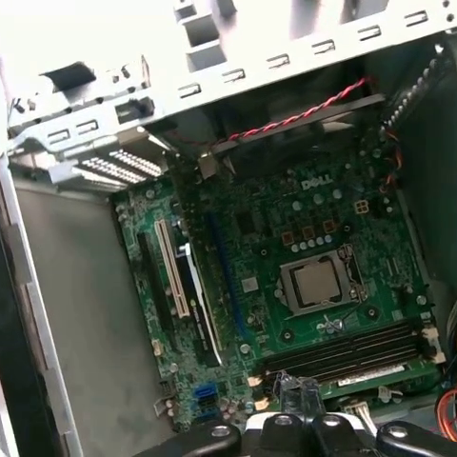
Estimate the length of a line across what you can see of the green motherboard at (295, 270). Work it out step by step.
Physical size ≈ 24.5 cm
Edges: (141, 304), (413, 245)
Apparent size = √((413 − 141)² + (304 − 245)²) = 278 px
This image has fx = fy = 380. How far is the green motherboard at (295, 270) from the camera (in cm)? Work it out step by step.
Distance from the camera = focal length × physical size / apparent size = 380 × 24.5 / 278 = 33.5 cm
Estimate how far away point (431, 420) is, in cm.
31.8
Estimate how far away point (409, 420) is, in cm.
32.4
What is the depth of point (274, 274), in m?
0.330
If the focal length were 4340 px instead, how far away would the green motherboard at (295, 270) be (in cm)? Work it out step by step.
Distance from the camera = focal length × physical size / apparent size = 4340 × 24.5 / 278 = 382.5 cm
